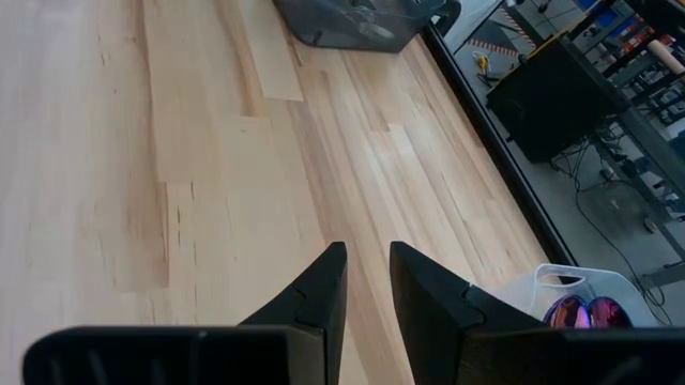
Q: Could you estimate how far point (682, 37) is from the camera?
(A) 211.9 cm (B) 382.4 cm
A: A
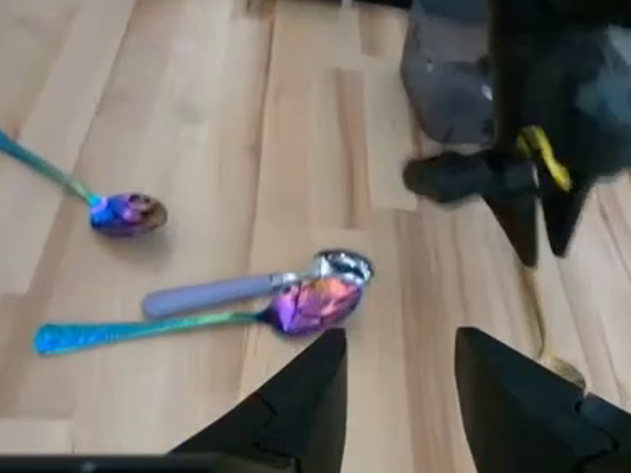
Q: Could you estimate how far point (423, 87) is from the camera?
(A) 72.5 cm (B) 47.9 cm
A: B
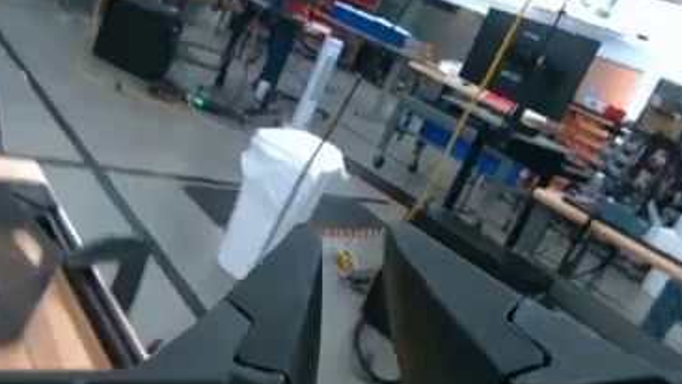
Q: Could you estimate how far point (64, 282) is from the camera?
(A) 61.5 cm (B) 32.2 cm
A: A
